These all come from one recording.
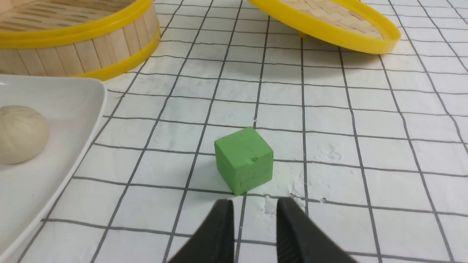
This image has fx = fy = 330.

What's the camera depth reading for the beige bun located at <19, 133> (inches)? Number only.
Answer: 10.4
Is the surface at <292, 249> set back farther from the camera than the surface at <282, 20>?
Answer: No
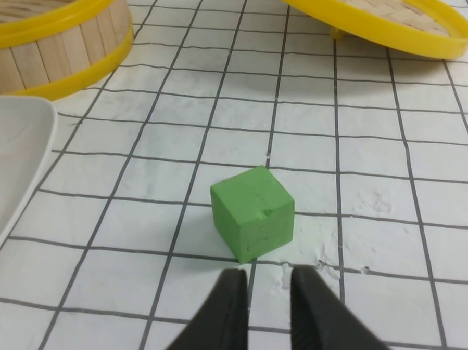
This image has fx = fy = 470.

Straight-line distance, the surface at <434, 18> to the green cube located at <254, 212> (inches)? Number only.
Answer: 14.0
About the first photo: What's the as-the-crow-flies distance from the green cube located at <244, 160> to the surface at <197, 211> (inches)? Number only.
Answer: 2.2
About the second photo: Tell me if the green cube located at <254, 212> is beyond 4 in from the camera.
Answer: Yes
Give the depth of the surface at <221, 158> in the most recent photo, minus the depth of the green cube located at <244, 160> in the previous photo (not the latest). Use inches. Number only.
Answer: 3.6
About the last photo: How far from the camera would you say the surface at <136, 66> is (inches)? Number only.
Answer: 17.2
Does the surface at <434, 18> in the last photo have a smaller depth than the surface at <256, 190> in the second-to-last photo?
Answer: No
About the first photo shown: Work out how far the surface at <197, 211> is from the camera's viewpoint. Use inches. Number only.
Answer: 10.3
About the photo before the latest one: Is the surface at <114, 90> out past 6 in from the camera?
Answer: Yes
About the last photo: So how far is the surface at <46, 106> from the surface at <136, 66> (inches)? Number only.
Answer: 4.7
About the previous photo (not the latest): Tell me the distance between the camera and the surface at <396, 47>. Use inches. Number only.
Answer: 18.0
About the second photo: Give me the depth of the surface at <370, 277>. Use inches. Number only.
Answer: 10.3
